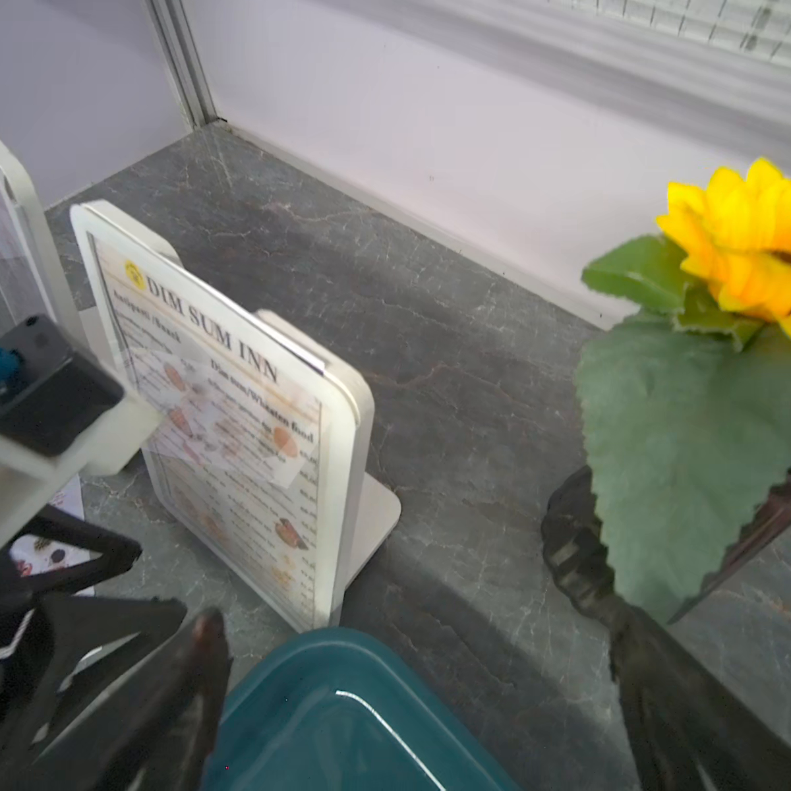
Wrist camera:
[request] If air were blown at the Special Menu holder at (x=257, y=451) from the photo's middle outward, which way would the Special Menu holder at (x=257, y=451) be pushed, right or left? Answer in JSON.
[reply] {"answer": "left"}
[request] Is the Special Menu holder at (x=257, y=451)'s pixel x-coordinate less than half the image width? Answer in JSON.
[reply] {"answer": "yes"}
